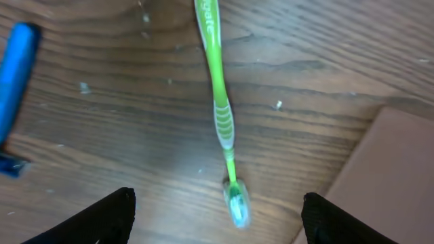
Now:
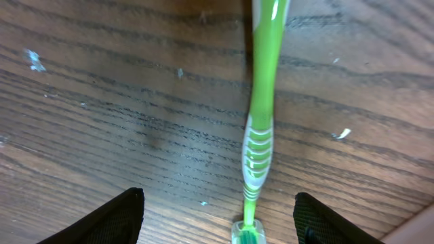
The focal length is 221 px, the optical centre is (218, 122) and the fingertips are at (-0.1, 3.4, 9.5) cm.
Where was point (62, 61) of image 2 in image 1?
[100, 86]
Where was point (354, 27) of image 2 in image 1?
[263, 40]
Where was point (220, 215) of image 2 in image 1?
[213, 180]
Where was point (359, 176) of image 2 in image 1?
[299, 133]
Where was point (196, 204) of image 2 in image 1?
[195, 173]
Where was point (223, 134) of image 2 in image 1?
[202, 117]
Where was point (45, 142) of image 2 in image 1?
[89, 141]
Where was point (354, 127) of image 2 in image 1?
[283, 99]
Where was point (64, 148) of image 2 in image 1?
[101, 144]
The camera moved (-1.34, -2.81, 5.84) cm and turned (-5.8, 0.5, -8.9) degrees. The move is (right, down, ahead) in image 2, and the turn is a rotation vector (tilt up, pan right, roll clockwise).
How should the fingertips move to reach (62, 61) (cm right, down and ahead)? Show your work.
Match in image 1: (100, 86)
Lens distortion: small
With the camera's turn undone = (100, 86) rotated by (5.8, -0.5, 8.9) degrees = (103, 44)
Disparity in x = 103 − 62 = 41 px
Pixels from centre = 103 − 218 = -115 px
Depth = (focal length × move right − pixels from centre × move ahead) / disparity = (221 × (-1.34) − (-115) × 5.84) / 41 = (-296.14 − (-671.6)) / 41 = 375.46 / 41 = 9.2 cm
Right of the camera = (x − centre x) × depth / focal length = (62 − 218) × 9.2 / 221 = -6.5 cm
Down from the camera = (y − centre y) × depth / focal length = (61 − 122) × 9.2 / 221 = -2.5 cm
Offset = (right, down, depth) − fingertips = (-6.5, -2.5, 9.2) − (-0.1, 3.4, 9.5) = (-6.4, -5.9, -0.3) cm
Is that point where the fingertips would close? no
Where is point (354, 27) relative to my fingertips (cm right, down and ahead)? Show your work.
Match in image 1: (263, 40)
Lens distortion: small
With the camera's turn undone = (263, 40) rotated by (5.8, -0.5, 8.9) degrees = (277, 22)
Disparity in x = 277 − 354 = -77 px
Pixels from centre = 277 − 218 = 59 px
Depth = (focal length × move right − pixels from centre × move ahead) / disparity = (221 × (-1.34) − 59 × 5.84) / (-77) = (-296.14 − 344.56) / (-77) = -640.7 / (-77) = 8.3 cm
Right of the camera = (x − centre x) × depth / focal length = (354 − 218) × 8.3 / 221 = 5.1 cm
Down from the camera = (y − centre y) × depth / focal length = (27 − 122) × 8.3 / 221 = -3.6 cm
Offset = (right, down, depth) − fingertips = (5.1, -3.6, 8.3) − (-0.1, 3.4, 9.5) = (5.2, -7.0, -1.2) cm
Is that point where the fingertips would close? no
